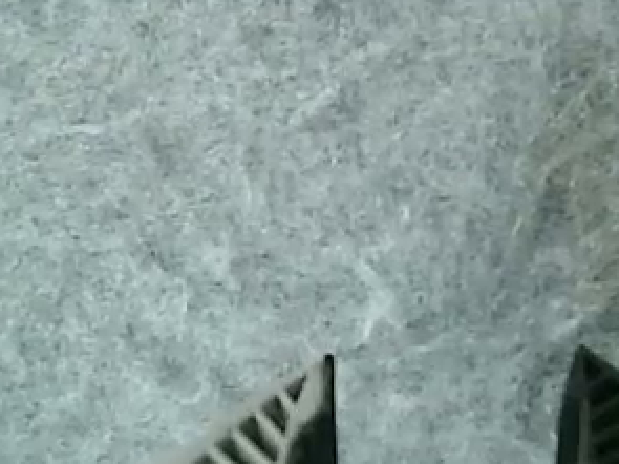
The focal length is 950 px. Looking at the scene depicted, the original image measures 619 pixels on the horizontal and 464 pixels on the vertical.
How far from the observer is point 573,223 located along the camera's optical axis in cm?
19.5

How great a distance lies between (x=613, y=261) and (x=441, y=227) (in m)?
0.04

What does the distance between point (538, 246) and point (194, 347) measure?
78mm

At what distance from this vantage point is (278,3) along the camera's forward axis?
0.22m

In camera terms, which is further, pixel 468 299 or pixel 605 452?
pixel 468 299

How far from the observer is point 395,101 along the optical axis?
8.21 inches

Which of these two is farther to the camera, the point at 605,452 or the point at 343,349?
the point at 343,349

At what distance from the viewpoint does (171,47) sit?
224 mm

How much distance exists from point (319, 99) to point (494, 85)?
39mm

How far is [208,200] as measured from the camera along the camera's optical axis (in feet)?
0.71

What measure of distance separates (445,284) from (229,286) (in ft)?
0.16

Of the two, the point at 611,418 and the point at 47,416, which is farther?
the point at 47,416

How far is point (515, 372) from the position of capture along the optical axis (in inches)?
7.60

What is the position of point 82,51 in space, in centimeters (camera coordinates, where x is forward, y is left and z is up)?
(22.9, 5.1, 4.1)

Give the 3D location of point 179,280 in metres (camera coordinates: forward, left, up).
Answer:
(0.214, 0.028, -0.011)

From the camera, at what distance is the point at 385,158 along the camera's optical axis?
207 millimetres

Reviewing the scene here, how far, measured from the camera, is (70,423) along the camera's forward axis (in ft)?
0.71

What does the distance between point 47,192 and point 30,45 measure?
0.04 meters

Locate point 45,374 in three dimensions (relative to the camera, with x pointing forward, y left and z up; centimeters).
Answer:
(21.9, 5.8, -3.2)

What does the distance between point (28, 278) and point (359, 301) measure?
0.08 metres

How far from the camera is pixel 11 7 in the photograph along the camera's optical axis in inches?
9.27
